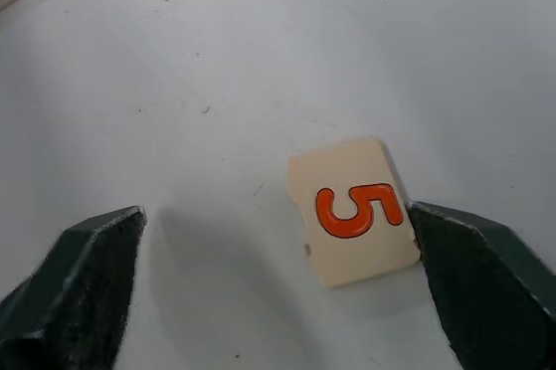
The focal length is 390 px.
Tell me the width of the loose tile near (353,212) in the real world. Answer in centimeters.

2.8 centimeters

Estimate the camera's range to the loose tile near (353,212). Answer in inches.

4.1 inches

